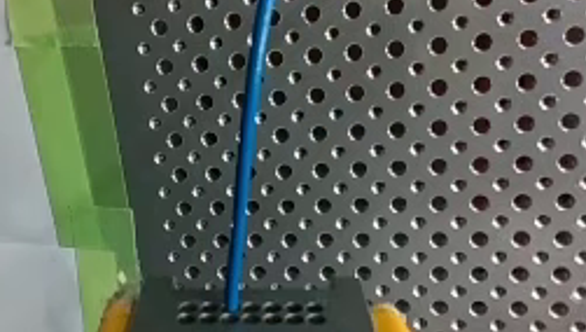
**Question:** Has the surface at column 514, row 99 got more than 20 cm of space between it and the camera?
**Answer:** Yes

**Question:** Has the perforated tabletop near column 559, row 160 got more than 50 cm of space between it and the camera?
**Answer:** No

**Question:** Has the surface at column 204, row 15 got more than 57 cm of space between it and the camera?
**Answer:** No

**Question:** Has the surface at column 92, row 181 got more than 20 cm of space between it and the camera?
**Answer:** Yes

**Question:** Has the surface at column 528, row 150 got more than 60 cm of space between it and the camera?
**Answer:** No

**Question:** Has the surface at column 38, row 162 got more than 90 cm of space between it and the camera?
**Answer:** No

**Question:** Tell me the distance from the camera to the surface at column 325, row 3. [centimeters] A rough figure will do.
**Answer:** Approximately 36 cm

